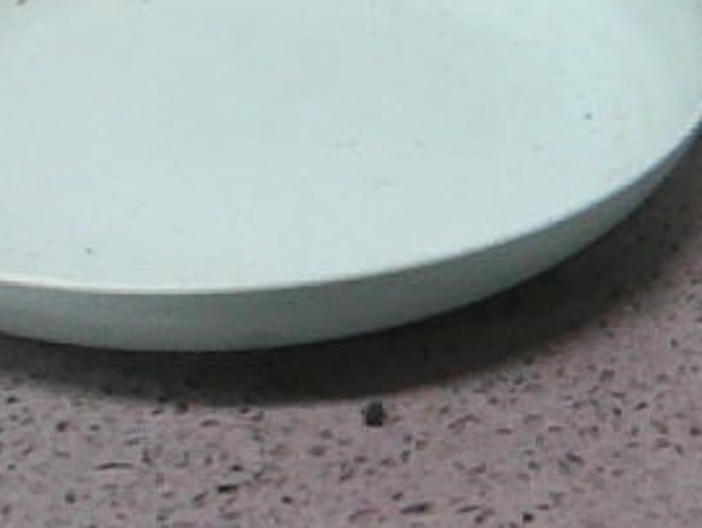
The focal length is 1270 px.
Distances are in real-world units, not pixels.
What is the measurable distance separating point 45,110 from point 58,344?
80 mm

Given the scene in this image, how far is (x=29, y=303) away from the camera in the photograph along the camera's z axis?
189 mm

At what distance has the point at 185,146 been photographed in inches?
10.52

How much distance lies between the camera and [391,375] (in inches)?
8.24

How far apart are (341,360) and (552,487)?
0.145ft

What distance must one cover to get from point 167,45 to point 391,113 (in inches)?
2.42

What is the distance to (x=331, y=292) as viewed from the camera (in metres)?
0.187

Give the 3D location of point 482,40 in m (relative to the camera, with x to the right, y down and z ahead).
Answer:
(0.031, -0.053, 0.306)

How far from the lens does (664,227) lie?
0.246 m

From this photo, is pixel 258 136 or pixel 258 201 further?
pixel 258 136

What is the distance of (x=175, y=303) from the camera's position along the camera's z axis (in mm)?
184

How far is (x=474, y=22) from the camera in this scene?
0.314m

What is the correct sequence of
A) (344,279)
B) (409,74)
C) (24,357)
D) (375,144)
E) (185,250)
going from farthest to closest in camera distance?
(409,74), (375,144), (185,250), (24,357), (344,279)

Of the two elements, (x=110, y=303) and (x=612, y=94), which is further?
(x=612, y=94)

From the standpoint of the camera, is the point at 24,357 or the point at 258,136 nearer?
the point at 24,357

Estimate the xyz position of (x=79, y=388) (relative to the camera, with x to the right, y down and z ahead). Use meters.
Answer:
(-0.044, 0.020, 0.208)

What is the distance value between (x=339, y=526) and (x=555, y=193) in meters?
0.095

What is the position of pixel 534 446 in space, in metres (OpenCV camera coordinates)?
(0.028, 0.028, 0.195)

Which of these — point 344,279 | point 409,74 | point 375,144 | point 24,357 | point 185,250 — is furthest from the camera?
point 409,74

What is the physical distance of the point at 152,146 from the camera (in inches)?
10.53

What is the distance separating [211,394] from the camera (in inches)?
8.12

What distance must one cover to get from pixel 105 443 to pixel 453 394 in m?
0.056
